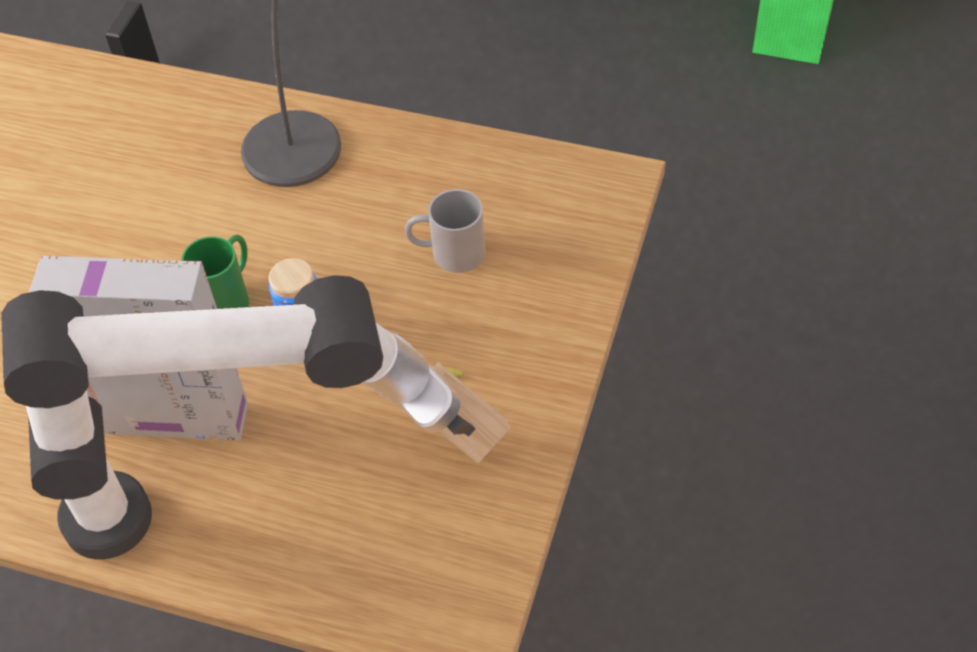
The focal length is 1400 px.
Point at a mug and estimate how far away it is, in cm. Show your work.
Position in the image: (453, 243)
Opposite edges: (429, 205), (482, 258)
Size in pixels = √((482 - 429)² + (258 - 205)²) = 75 px
True size ≈ 10.7 cm
Distance = focal length × true size / size in pixels = 1400 × 10.7 / 75 = 199.7 cm
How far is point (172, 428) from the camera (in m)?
1.86
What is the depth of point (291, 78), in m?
3.47
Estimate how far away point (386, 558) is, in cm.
176.2
